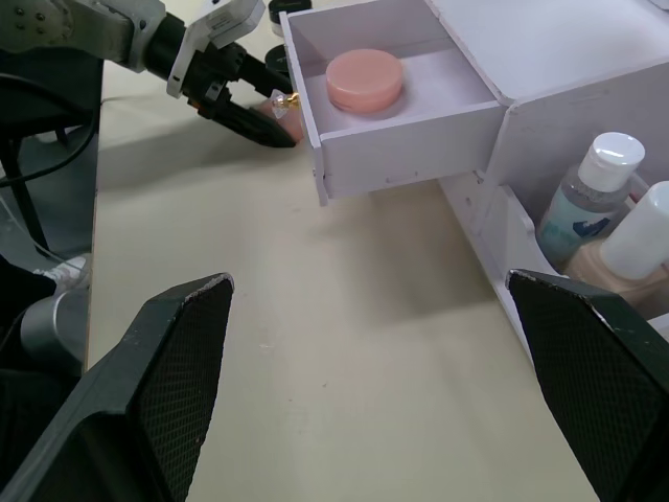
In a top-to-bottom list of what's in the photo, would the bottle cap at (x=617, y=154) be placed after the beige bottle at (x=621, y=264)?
no

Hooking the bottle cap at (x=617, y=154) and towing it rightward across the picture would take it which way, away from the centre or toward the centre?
away from the centre

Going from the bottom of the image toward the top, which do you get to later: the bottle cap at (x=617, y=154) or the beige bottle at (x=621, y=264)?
the bottle cap

